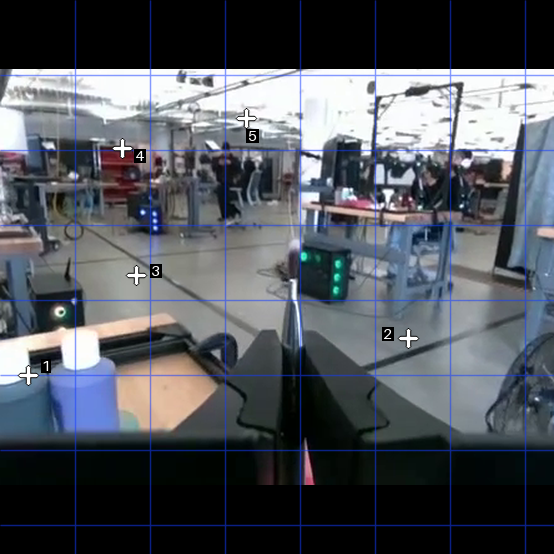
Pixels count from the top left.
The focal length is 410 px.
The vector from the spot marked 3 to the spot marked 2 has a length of 269 cm.
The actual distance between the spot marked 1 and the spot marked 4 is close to 585 cm.
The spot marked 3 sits 409 cm from the camera.
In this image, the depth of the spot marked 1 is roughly 28 cm.
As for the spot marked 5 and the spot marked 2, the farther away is the spot marked 5.
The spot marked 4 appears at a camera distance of 548 cm.
